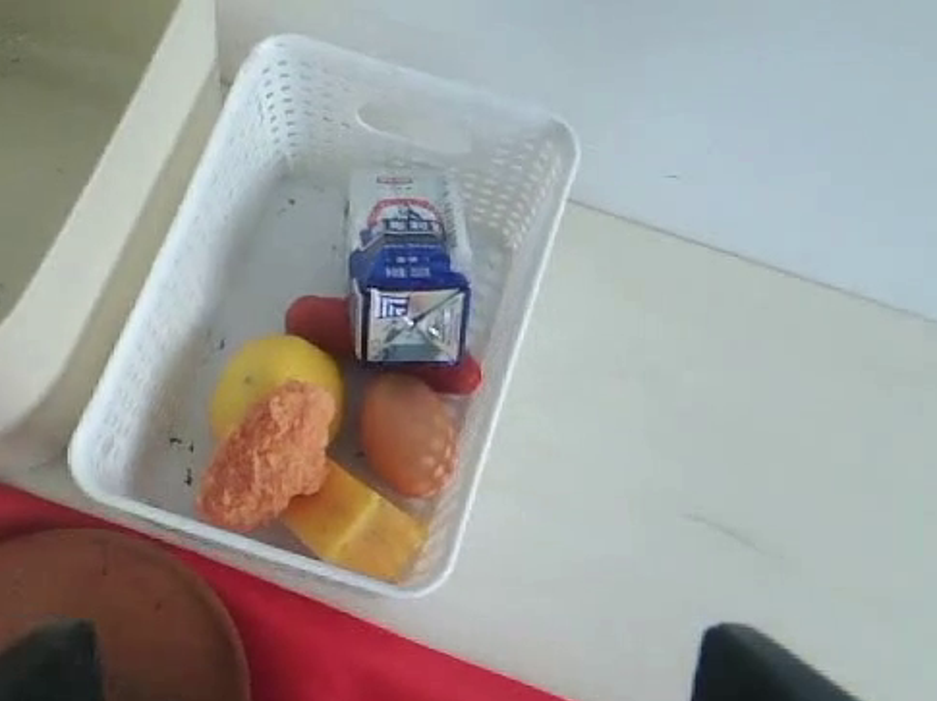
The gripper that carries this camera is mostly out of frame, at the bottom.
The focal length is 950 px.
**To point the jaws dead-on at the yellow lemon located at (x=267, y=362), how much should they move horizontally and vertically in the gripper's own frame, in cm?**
left: 5.1 cm, down: 3.9 cm

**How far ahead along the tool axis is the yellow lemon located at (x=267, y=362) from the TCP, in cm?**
about 27.6 cm

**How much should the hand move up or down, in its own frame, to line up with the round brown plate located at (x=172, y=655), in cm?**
down: 15.8 cm

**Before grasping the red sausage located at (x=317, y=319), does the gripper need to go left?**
yes

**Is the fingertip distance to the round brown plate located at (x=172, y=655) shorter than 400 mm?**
yes

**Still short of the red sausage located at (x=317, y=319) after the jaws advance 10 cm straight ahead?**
yes

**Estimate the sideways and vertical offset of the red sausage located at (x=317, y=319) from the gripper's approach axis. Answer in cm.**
left: 3.2 cm, down: 3.2 cm

